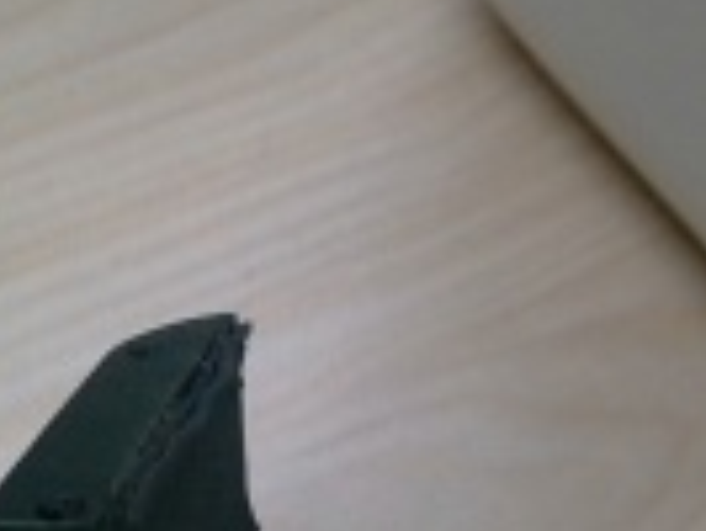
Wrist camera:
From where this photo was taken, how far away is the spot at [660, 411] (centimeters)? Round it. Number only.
18
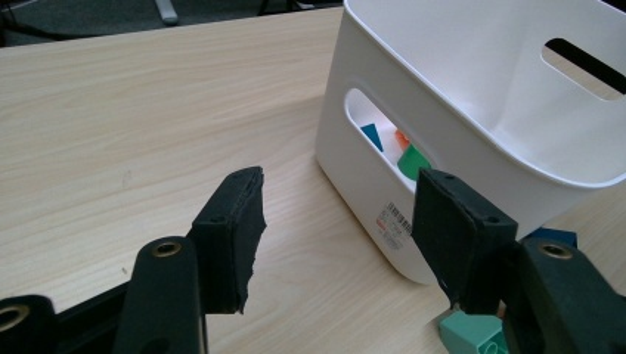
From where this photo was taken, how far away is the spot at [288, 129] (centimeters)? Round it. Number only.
33
